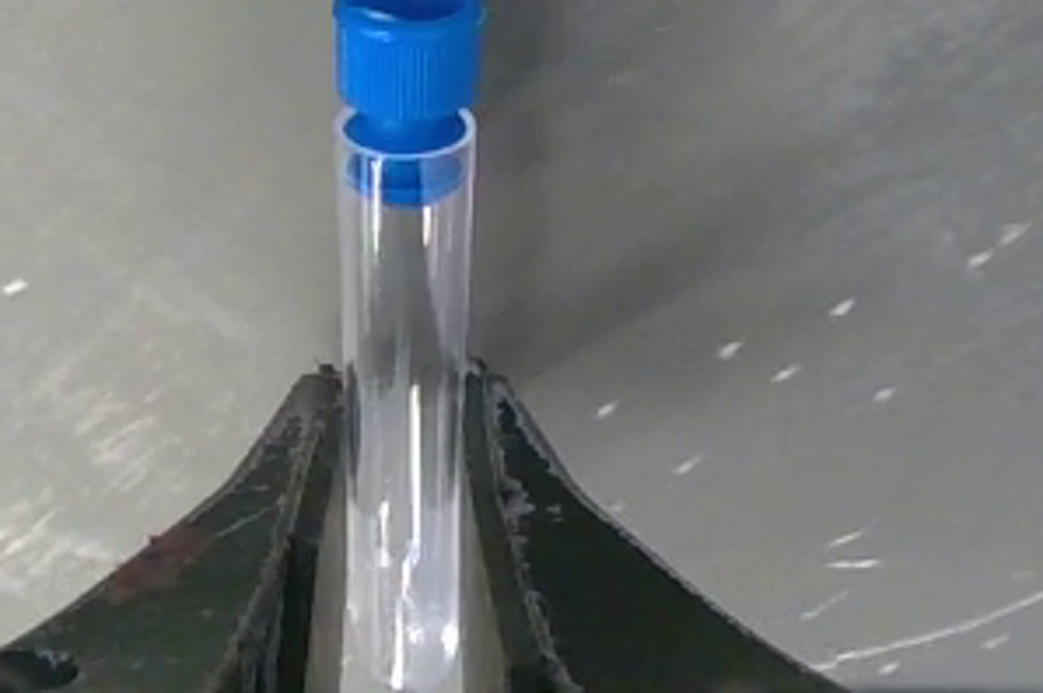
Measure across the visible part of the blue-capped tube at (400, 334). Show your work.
Actual span ≈ 1.3 cm
Endpoints: (344, 334), (467, 334)
Span in pixels = 467 − 344 = 123 px
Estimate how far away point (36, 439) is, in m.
0.17
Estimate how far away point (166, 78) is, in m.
0.14
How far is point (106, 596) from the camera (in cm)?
8.7
